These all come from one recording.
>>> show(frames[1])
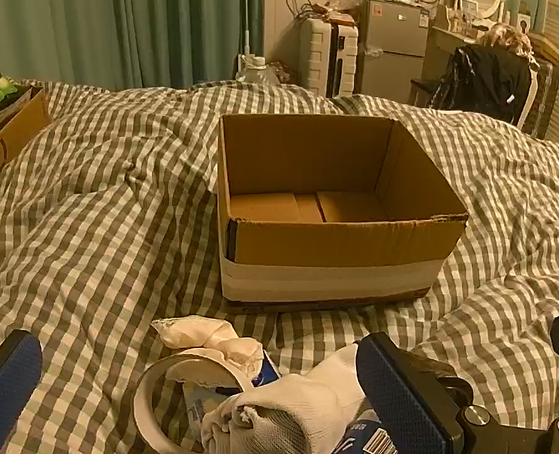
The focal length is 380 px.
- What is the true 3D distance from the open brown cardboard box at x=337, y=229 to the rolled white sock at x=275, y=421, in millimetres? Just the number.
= 158
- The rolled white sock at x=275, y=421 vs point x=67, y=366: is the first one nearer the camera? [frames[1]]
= Yes.
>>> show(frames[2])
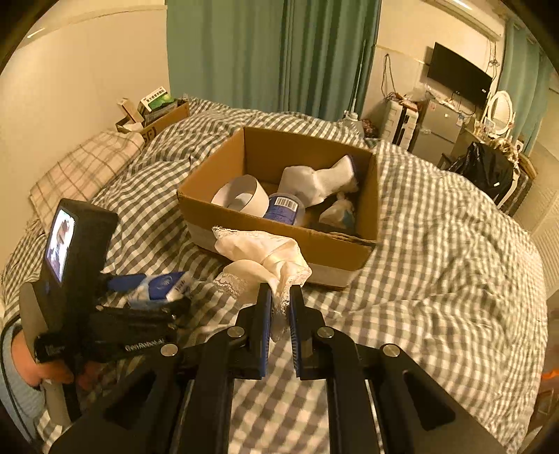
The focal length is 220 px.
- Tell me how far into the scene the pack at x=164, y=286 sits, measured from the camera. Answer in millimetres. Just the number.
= 202
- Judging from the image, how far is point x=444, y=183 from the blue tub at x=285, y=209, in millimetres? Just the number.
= 366
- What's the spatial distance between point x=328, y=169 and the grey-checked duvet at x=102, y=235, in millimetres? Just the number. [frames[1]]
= 283
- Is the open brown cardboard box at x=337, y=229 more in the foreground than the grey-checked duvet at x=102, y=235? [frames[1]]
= Yes.
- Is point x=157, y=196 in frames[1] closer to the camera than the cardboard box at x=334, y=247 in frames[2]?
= No.
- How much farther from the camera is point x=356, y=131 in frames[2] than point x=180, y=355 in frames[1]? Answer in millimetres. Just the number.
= 1294
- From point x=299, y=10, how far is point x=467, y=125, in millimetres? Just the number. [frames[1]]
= 1973
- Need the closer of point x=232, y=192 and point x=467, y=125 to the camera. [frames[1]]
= point x=232, y=192
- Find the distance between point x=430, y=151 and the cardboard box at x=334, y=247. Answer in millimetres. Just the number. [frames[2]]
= 2062
